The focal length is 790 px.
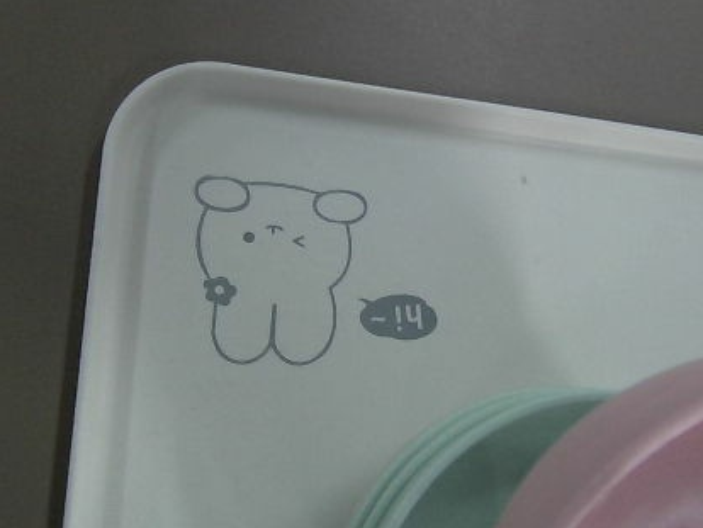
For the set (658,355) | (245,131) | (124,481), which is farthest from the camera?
(658,355)

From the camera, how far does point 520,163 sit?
29.8cm

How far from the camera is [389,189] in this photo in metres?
0.286

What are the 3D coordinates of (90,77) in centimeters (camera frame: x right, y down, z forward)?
(-8.7, -6.2, 27.0)

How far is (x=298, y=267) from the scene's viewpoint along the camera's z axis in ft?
0.907

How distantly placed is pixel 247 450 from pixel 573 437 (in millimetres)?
123

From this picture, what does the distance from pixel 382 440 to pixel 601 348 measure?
92mm

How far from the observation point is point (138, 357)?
0.262 meters

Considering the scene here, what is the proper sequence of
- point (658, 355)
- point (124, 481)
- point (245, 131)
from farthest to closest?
point (658, 355) > point (245, 131) > point (124, 481)

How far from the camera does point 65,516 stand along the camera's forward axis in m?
0.251

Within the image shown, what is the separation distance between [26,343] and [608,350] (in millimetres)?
205

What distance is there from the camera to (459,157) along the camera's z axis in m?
0.293

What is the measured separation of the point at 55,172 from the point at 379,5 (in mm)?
129

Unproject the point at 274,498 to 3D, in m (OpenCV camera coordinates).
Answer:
(-0.026, 0.078, 0.266)

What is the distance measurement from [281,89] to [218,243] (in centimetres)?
5.8

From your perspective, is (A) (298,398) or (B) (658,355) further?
(B) (658,355)

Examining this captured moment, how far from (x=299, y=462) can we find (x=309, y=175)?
0.326 feet

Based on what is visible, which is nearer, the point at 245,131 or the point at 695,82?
the point at 245,131

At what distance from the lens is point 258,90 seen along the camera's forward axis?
278 millimetres

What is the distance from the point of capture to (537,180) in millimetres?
299

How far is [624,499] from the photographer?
185 millimetres

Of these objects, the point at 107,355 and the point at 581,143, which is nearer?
the point at 107,355

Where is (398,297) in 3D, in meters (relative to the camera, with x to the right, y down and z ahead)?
(0.017, 0.012, 0.283)
